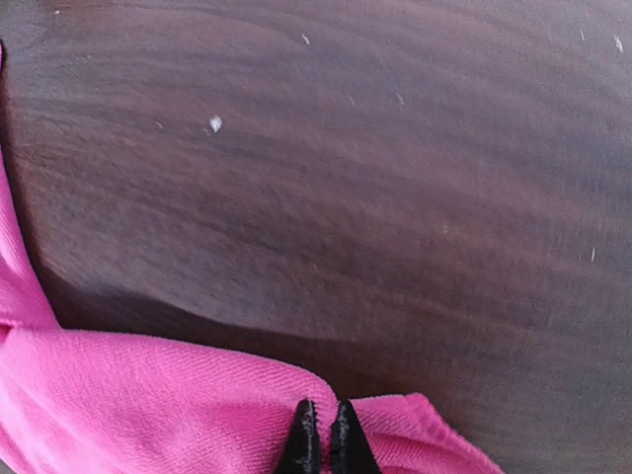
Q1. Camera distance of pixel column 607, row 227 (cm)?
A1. Approx. 10.5 centimetres.

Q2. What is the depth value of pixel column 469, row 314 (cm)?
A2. Approx. 10.4 centimetres.

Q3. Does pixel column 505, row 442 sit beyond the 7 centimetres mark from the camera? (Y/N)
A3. Y.

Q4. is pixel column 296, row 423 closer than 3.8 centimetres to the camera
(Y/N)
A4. N.

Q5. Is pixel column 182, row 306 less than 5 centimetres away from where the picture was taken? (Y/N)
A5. N.

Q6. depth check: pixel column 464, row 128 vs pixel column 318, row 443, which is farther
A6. Pixel column 464, row 128.

